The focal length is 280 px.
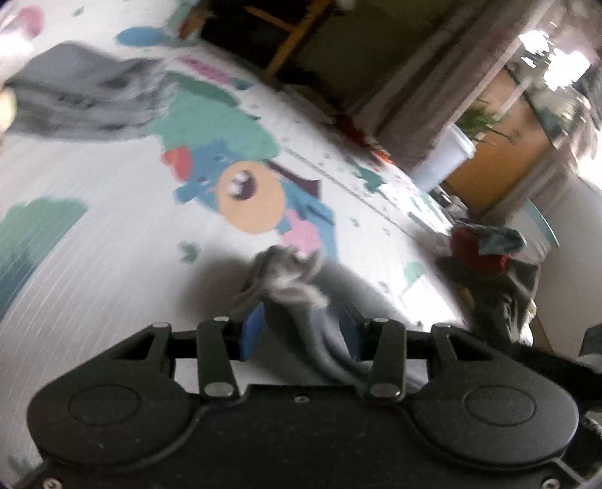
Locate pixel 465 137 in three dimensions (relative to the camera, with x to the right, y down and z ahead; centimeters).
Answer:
(78.8, -50.9, 110.8)

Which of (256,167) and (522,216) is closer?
(256,167)

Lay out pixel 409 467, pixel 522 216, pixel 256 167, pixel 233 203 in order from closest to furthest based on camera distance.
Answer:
pixel 409 467
pixel 233 203
pixel 256 167
pixel 522 216

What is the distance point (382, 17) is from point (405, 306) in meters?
1.328

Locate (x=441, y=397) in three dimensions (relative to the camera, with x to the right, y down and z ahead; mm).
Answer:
(33, 37, 52)

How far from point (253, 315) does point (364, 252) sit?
1.199ft

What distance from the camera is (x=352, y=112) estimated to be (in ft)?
3.132

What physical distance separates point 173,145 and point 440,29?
0.982 metres

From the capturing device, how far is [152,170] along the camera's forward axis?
28.6 cm

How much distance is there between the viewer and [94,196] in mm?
212

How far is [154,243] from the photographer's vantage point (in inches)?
9.04

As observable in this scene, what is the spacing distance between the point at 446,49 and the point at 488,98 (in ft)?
2.489

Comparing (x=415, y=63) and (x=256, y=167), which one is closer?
(x=256, y=167)

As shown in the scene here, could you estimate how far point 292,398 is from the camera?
0.192ft

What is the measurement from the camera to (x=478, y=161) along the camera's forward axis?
4.944 ft

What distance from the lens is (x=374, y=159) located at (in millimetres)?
1042

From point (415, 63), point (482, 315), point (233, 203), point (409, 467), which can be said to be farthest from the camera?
point (415, 63)

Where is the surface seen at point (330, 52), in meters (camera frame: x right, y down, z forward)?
(0.138, -0.934, 1.134)

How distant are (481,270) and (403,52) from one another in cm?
109.8

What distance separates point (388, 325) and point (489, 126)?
1648mm

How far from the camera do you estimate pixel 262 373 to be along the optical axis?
0.665 feet

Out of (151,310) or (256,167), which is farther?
(256,167)

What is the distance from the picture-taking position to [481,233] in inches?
25.15
